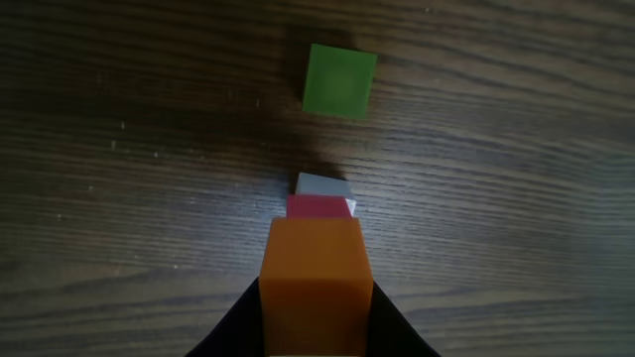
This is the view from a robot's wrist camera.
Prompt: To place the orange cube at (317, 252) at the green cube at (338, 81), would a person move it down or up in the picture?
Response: up

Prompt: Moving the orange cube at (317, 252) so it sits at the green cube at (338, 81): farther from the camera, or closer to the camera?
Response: farther

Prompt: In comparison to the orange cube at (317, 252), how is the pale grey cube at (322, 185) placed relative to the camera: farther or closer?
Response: farther

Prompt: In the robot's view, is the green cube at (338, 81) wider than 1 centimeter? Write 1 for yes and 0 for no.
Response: 1

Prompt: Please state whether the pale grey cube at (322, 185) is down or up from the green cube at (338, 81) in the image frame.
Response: down

